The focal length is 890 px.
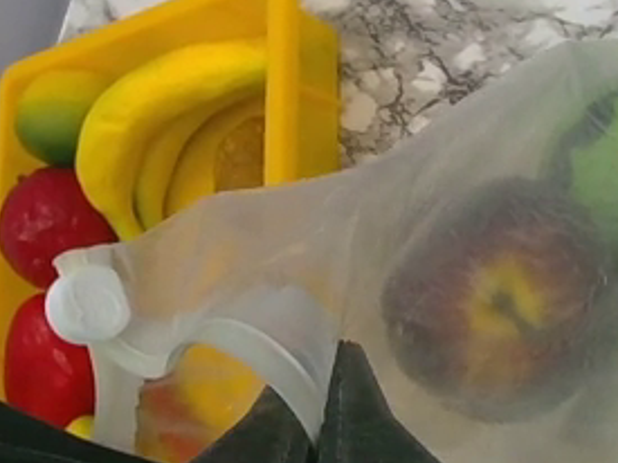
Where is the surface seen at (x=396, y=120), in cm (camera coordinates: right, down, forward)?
(4.5, -5.7, 44.9)

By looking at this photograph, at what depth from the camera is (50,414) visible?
509 millimetres

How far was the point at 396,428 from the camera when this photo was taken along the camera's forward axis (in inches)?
4.02

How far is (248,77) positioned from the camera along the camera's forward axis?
0.448 metres

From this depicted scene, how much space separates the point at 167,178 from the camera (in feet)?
1.766

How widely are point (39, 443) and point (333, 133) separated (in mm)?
284

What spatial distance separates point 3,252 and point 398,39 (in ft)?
0.892

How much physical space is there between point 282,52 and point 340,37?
0.071 meters

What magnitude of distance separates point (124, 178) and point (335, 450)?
43.4cm

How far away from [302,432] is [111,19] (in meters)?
0.562

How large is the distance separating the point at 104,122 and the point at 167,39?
57 millimetres

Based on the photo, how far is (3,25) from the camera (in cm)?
68.2

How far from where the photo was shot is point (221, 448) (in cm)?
9.7

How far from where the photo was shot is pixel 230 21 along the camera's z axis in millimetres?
465

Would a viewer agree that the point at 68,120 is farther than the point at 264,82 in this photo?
Yes

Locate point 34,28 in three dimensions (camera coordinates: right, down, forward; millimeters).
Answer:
(-212, -158, 699)

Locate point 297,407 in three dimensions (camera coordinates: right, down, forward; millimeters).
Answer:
(-1, 22, 110)

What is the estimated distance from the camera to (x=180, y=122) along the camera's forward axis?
500mm

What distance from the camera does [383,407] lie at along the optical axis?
4.35 inches
